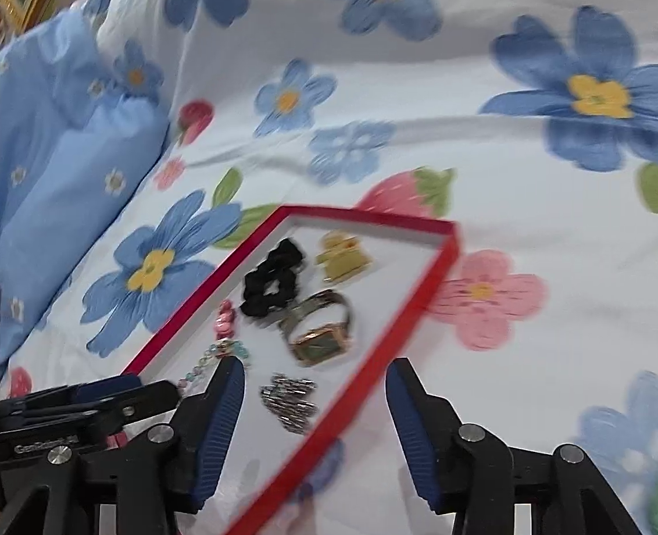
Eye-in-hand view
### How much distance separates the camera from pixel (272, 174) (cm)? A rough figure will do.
46 cm

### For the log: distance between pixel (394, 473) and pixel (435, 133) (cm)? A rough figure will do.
32 cm

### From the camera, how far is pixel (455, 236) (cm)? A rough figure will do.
25 cm

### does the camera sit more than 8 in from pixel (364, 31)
Yes

